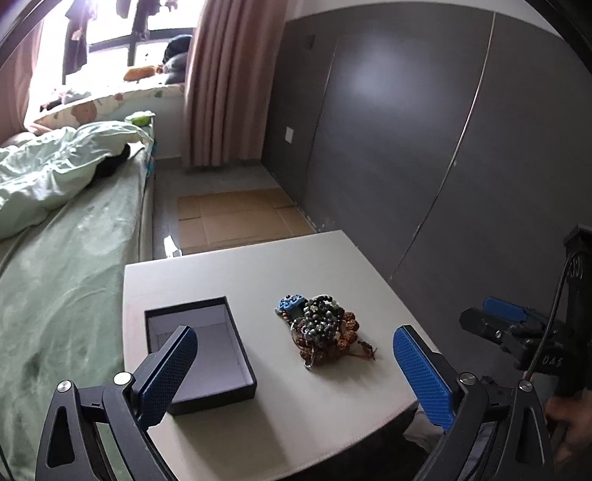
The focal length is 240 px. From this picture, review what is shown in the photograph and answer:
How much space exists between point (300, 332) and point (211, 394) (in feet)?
0.47

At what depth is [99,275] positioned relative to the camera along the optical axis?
0.30m

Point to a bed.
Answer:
(57, 267)

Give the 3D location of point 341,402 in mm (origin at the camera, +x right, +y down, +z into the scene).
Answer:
(55, 193, 239)

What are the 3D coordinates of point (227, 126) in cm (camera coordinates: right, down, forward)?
(-44.8, -76.7, 144.1)

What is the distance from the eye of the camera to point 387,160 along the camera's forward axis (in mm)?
772

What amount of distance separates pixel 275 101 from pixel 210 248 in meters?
1.12

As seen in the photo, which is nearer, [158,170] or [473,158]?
[473,158]

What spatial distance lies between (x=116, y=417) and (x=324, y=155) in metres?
1.17

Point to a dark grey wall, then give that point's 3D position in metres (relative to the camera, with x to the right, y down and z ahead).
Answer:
(429, 142), at (0.401, -0.303, 0.606)

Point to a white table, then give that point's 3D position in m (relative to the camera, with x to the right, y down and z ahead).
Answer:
(292, 424), at (-0.004, 0.202, 0.211)

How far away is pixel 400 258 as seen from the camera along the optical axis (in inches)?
30.99

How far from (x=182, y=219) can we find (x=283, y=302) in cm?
100.8

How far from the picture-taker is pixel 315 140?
1.14m

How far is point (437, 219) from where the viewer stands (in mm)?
633

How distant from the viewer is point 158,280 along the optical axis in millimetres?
329

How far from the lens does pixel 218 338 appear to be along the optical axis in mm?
273

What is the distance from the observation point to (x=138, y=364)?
0.723 feet

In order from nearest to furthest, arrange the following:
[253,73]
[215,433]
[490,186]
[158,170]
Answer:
1. [215,433]
2. [490,186]
3. [253,73]
4. [158,170]

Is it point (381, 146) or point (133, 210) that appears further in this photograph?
point (381, 146)
